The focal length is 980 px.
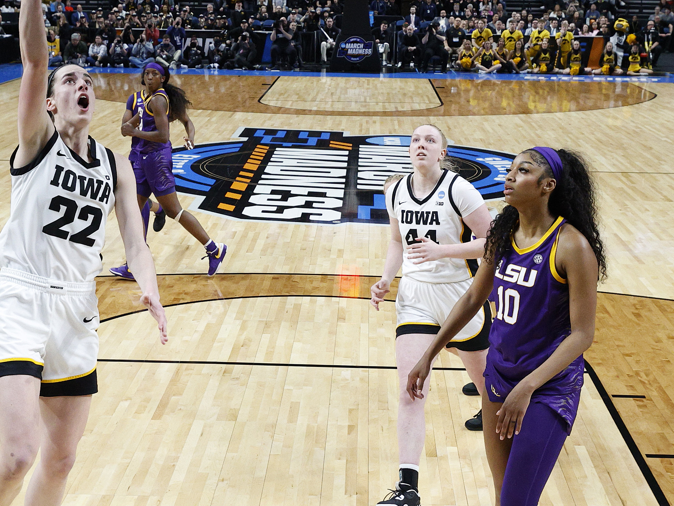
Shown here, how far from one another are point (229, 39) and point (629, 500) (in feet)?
70.7

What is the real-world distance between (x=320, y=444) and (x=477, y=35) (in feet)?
69.1

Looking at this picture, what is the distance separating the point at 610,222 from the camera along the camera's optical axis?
393 inches

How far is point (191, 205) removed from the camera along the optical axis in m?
10.5

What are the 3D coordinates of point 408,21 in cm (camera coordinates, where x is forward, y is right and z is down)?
(2548, 186, -599)

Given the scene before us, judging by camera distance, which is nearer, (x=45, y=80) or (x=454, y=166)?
(x=45, y=80)

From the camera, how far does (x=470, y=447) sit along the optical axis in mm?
5126

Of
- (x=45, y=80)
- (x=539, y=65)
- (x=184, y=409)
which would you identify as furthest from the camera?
(x=539, y=65)

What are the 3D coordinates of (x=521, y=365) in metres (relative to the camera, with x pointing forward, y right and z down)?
(3.38, 0.63, 0.38)

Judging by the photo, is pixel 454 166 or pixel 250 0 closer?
pixel 454 166

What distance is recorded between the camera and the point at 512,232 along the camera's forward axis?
349 cm

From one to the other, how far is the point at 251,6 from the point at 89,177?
23.3 m

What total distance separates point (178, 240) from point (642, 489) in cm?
561

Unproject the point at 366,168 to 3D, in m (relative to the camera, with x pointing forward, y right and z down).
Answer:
(12.55, 0.37, -1.08)

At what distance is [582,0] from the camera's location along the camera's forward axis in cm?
2749

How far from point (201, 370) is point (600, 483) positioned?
2522mm

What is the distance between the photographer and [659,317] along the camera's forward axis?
7184mm

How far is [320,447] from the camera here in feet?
16.7

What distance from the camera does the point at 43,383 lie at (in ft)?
11.3

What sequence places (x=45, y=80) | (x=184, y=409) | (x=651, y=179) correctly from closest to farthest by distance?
(x=45, y=80) → (x=184, y=409) → (x=651, y=179)

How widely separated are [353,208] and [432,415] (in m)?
5.14

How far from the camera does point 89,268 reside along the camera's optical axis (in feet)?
11.6

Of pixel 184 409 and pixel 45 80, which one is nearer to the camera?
pixel 45 80
